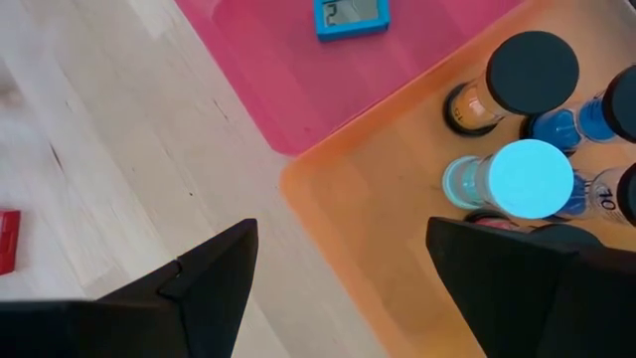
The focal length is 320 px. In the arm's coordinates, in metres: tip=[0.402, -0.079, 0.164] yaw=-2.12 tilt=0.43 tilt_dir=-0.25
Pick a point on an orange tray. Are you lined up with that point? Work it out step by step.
Orange tray: at (361, 184)
Going straight down, the gripper lands at: (356, 210)
Error right in the picture ≈ 0.005 m
Error up in the picture ≈ 0.023 m
Picture right, in the arm's axes = (cos(yaw), sin(yaw)) = (cos(-2.12), sin(-2.12)) = (-0.522, -0.853)
Picture up, in the arm's axes = (-sin(yaw), cos(yaw)) = (0.853, -0.522)
Move = error right · picture right + error up · picture up = 0.005 · (-0.522, -0.853) + 0.023 · (0.853, -0.522) = (0.017, -0.016) m
New position = tip + move = (0.402, -0.079) + (0.017, -0.016) = (0.419, -0.095) m
Distance to move = √(0.017² + (-0.016)²) = 0.023 m
Lined up (within 0.02 m)? 0.023 ≥ 0.02, so no
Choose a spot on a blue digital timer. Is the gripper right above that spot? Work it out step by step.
Blue digital timer: at (348, 18)
Going straight down, the gripper lands at: (356, 210)
Error right in the picture ≈ -0.005 m
Error up in the picture ≈ 0.165 m
Picture right, in the arm's axes = (cos(yaw), sin(yaw)) = (cos(-2.12), sin(-2.12)) = (-0.522, -0.853)
Picture up, in the arm's axes = (-sin(yaw), cos(yaw)) = (0.853, -0.522)
Move = error right · picture right + error up · picture up = -0.005 · (-0.522, -0.853) + 0.165 · (0.853, -0.522) = (0.143, -0.082) m
New position = tip + move = (0.402, -0.079) + (0.143, -0.082) = (0.545, -0.161) m
Distance to move = √(0.143² + (-0.082)²) = 0.165 m
Lined up (within 0.02 m)? 0.165 ≥ 0.02, so no
